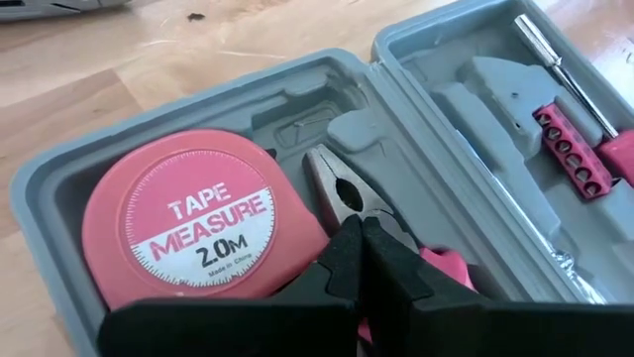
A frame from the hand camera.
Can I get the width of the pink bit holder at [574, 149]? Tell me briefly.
The pink bit holder at [574, 149]: about 1.6 cm.
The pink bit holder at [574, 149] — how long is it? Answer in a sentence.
I'd guess 5.1 cm.
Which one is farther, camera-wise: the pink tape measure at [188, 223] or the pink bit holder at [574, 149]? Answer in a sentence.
The pink bit holder is further.
